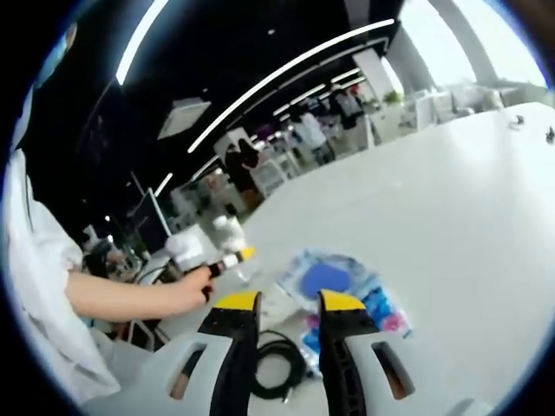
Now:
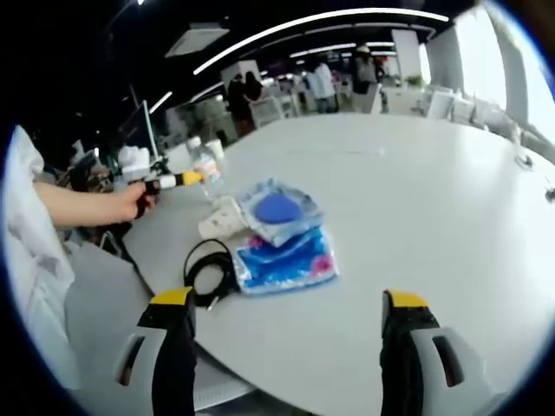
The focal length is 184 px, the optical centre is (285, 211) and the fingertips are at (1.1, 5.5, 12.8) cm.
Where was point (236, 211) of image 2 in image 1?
[283, 296]
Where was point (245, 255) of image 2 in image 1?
[310, 340]
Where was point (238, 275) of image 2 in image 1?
[309, 362]
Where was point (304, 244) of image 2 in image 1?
[370, 312]
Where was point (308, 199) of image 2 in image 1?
[352, 262]
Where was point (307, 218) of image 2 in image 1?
[362, 283]
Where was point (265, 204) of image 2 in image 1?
[310, 279]
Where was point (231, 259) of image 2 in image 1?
[293, 346]
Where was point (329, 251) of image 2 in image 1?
[398, 312]
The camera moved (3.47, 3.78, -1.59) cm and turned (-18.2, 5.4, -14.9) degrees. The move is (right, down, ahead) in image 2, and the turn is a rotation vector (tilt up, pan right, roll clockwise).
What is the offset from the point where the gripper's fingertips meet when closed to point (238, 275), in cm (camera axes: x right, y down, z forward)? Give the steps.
Match in image 1: (309, 362)
Lens distortion: large, but it has little effect on this depth
With the camera's turn undone = (309, 362) rotated by (18.2, -5.4, 14.9) degrees = (263, 282)
Parallax in x = 263 − 238 = 25 px
Pixels from centre = 263 − 285 = -22 px
Depth = (focal length × move right − pixels from centre × move ahead) ÷ parallax = (184 × 3.47 − (-22) × (-1.59)) ÷ 25 = (638.48 − 34.98) ÷ 25 = 603.5 ÷ 25 = 24.1 cm
Right of the camera ≈ -6.6 cm
Down from the camera ≈ 9.0 cm
From the fingertips = (right, down, depth) − fingertips = (-6.6, 9.0, 24.1) − (1.1, 5.5, 12.8) = (-7.7, 3.5, 11.3) cm
Would the fingertips close on that exact spot? no
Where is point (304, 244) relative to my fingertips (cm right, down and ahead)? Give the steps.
Match in image 1: (370, 312)
Lens distortion: too large to triangulate
Estimated depth ≈ 24.6 cm
Right of the camera = (x − centre x) × depth ÷ focal length = (304 − 285) × 24.6 ÷ 184 = 2.5 cm
Down from the camera = (y − centre y) × depth ÷ focal length = (244 − 211) × 24.6 ÷ 184 = 4.4 cm
From the fingertips = (right, down, depth) − fingertips = (2.5, 4.4, 24.6) − (1.1, 5.5, 12.8) = (1.4, -1.1, 11.8) cm
Would the fingertips close on that exact spot? no
